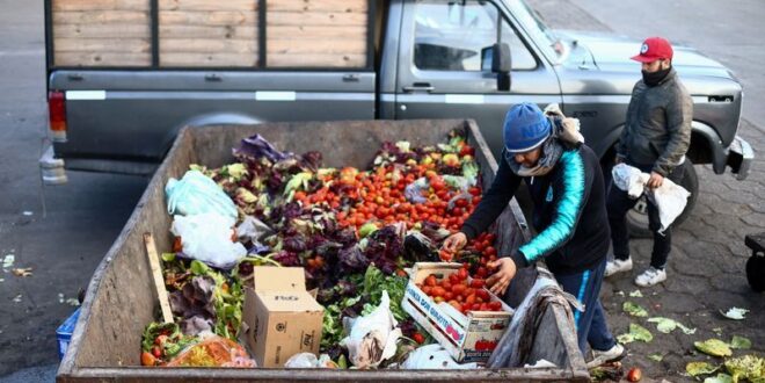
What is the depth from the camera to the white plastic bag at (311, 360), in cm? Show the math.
Opposite edges: (284, 364), (337, 364)
Real size parallel to the image plane ~ 28.7 cm
Size in the image = 337 - 284 = 53 px
Focal length ~ 900 px
Distance = focal length * real size / size in the image = 900 * 28.7 / 53 = 487.4 cm
